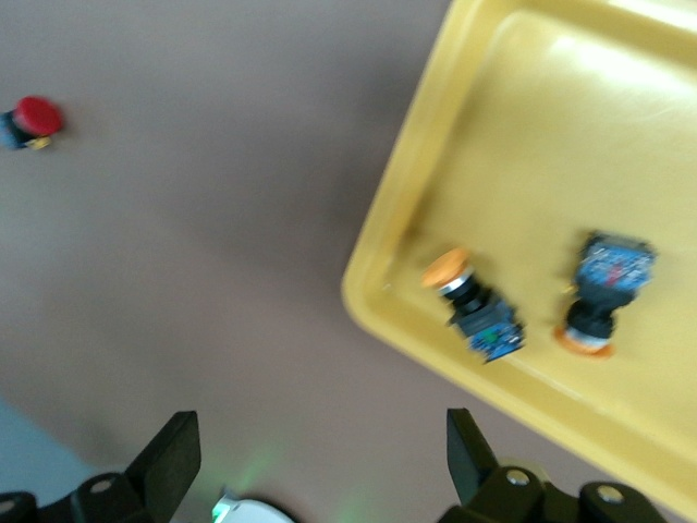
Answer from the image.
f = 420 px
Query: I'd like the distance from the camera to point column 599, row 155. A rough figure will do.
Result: around 252 mm
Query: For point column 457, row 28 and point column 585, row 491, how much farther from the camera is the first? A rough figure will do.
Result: around 140 mm
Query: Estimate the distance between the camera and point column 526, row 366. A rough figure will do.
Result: around 325 mm
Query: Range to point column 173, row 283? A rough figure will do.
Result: around 467 mm
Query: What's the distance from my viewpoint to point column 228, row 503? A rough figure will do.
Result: around 587 mm
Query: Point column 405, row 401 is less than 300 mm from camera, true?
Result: no
